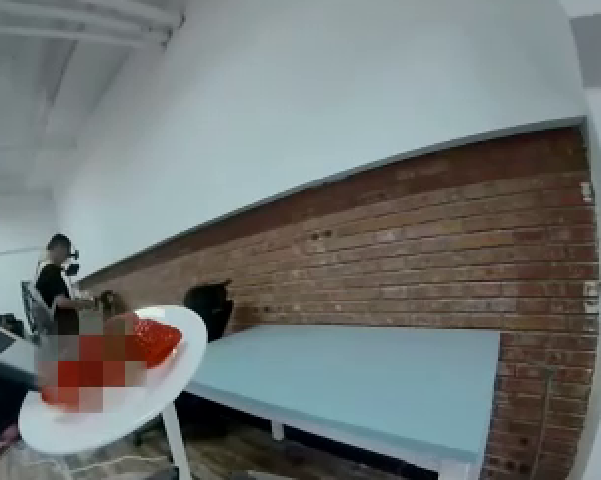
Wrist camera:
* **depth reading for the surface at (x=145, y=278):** 2.1 metres
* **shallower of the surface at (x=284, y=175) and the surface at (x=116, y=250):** The surface at (x=284, y=175)
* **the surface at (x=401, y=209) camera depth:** 1.1 metres
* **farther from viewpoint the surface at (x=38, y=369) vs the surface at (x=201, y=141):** The surface at (x=201, y=141)
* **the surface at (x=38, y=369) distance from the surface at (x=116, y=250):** 2.5 metres
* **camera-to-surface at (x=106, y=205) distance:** 2.3 metres
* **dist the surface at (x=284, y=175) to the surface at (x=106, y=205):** 1.9 metres
